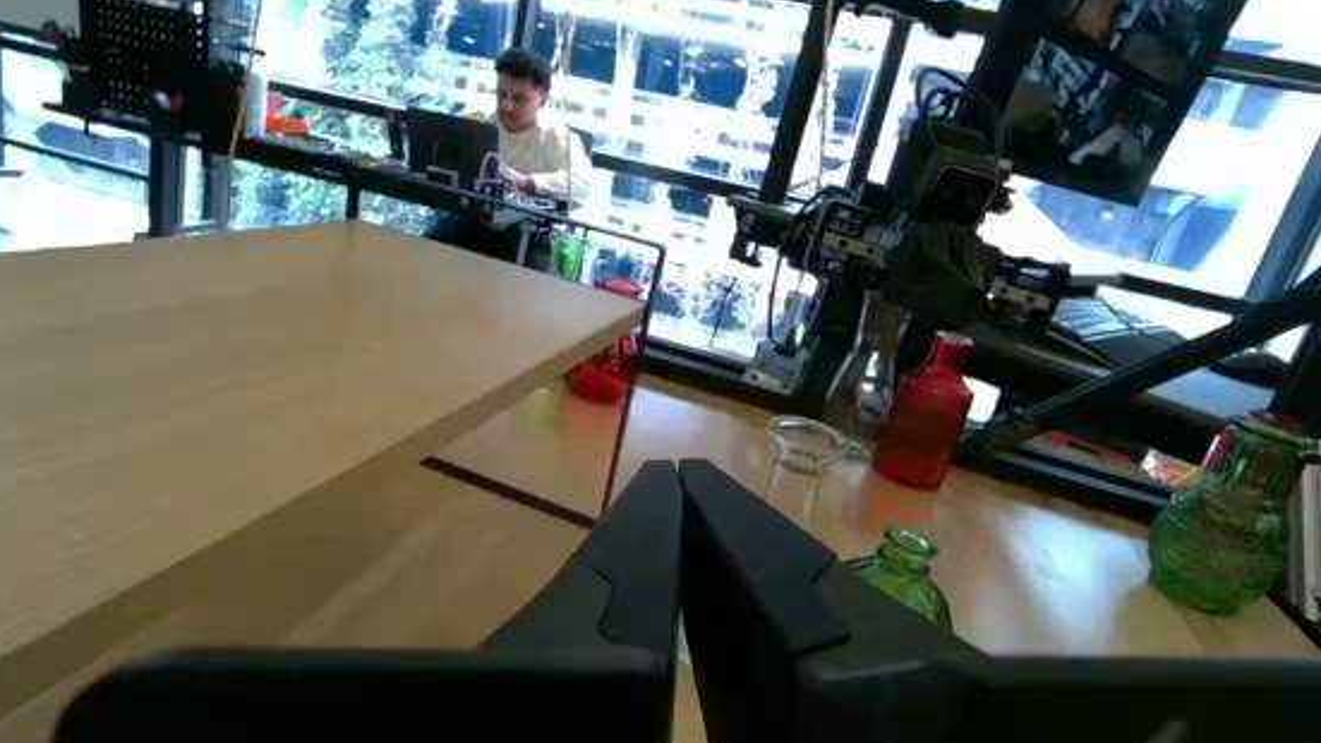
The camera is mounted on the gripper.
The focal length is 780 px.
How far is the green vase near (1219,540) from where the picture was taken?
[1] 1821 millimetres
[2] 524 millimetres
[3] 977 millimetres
[2]
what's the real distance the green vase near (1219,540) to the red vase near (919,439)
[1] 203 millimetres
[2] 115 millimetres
[1]
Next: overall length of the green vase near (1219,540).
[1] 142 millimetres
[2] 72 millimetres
[1]
